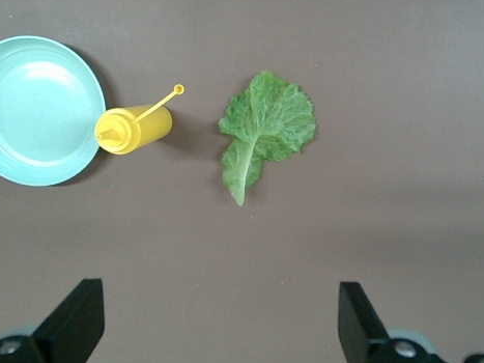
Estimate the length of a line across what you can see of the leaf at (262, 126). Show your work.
Actual size: about 14.2 cm
Edges: (223, 163), (302, 91)
Size in pixels = sqrt((302 - 223)^2 + (163 - 91)^2) = 107 px
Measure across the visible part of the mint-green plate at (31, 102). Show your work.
Actual size: about 19.7 cm
Edges: (18, 182), (44, 38)
Size in pixels = sqrt((44 - 18)^2 + (182 - 38)^2) = 146 px
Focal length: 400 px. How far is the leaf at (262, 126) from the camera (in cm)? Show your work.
Depth = focal length * actual size / size in pixels = 400 * 14.2 / 107 = 53.1 cm
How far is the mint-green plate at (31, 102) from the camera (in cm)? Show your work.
Depth = focal length * actual size / size in pixels = 400 * 19.7 / 146 = 54.0 cm
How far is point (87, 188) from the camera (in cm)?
56.5
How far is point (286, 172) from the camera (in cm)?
55.1
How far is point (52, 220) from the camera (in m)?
0.573
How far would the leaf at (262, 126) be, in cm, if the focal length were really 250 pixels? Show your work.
Depth = focal length * actual size / size in pixels = 250 * 14.2 / 107 = 33.2 cm
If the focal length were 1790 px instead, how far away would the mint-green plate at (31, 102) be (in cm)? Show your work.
Depth = focal length * actual size / size in pixels = 1790 * 19.7 / 146 = 241.5 cm
